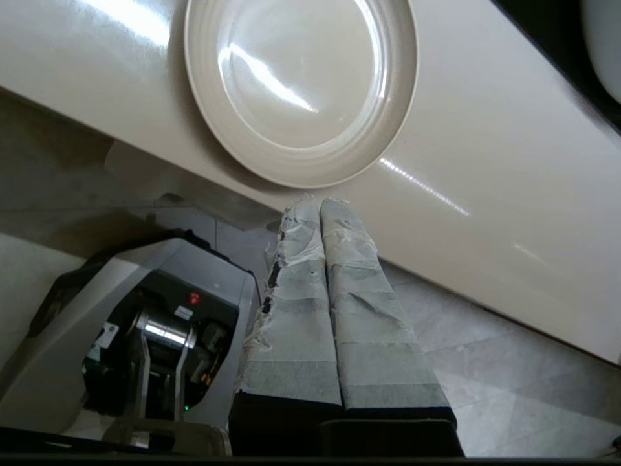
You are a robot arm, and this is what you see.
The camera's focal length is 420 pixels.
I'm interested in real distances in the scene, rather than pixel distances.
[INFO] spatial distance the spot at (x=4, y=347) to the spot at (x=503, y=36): 130.9 centimeters
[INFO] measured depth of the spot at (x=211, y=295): 105.7 centimeters
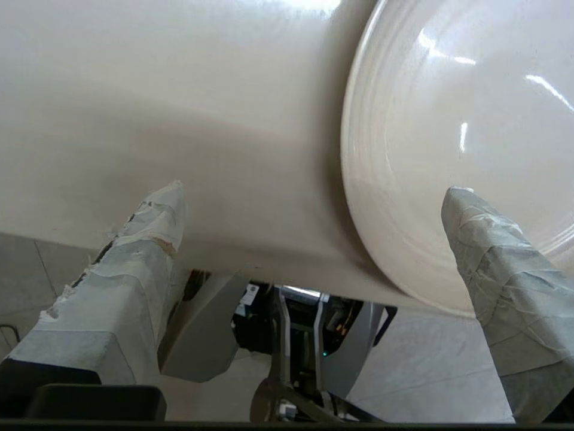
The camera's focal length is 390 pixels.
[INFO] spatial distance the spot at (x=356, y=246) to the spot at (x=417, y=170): 5.4 centimeters
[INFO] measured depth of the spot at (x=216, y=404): 144.9 centimeters
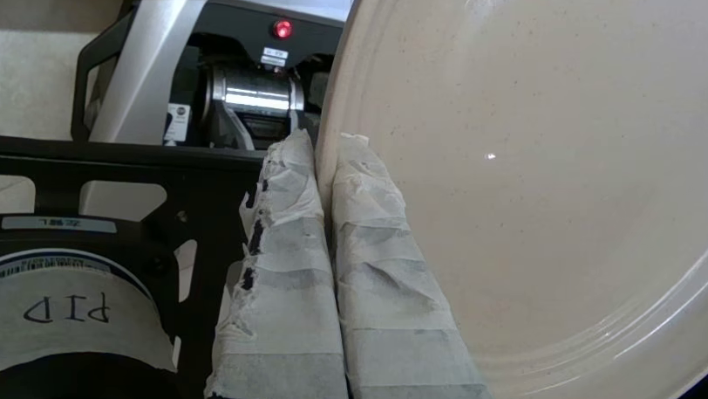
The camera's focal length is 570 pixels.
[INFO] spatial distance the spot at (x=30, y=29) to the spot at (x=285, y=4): 46.7 centimeters
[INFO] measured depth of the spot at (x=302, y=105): 97.4 centimeters
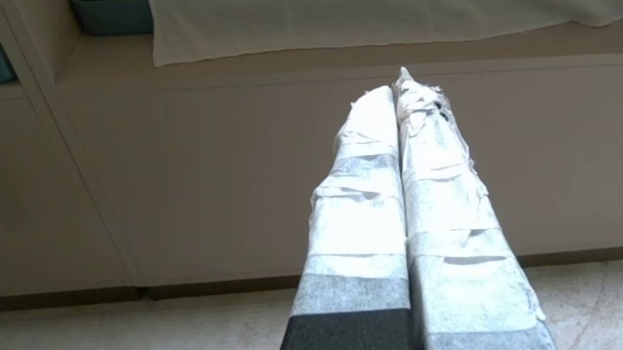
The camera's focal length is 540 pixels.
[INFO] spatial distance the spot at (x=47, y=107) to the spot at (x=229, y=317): 40.0 centimeters
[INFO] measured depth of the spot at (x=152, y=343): 79.2 centimeters
